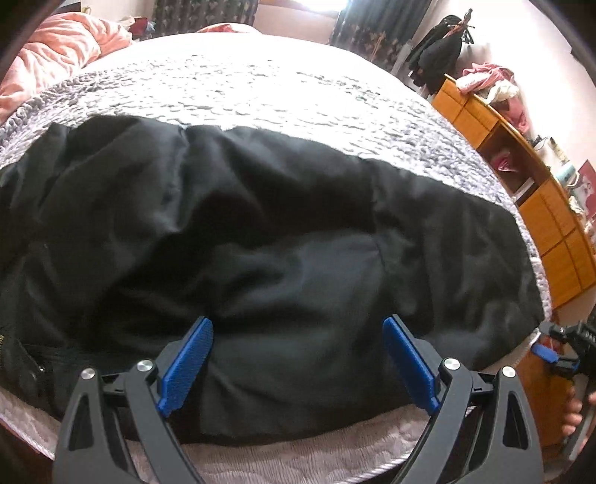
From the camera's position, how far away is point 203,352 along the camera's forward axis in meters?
0.099

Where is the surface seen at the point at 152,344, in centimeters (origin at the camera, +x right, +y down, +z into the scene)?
(-8.1, 5.2, 10.1)

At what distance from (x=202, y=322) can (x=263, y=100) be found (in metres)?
0.294

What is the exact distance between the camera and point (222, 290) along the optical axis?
0.124 meters

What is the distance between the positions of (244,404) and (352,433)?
0.252ft

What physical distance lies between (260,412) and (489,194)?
0.560m

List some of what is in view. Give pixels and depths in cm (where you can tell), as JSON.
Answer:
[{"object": "pink blanket", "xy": [52, 52]}, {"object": "bed", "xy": [260, 93], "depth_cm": 28.0}, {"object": "wooden cabinet", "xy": [521, 175]}]

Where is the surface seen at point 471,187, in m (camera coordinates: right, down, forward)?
(0.326, -0.122, 0.327)

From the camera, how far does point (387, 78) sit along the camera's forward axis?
677mm

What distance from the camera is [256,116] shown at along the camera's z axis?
235 mm

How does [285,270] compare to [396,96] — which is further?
[396,96]

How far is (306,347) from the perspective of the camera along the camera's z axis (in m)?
0.122

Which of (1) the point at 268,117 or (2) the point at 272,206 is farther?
(1) the point at 268,117

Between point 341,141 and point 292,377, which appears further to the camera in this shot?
point 341,141

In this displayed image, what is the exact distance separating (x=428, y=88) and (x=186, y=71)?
8.082ft

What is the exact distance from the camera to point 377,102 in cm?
40.6

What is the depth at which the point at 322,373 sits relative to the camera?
11.7 cm

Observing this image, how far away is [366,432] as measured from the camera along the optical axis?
11.6cm
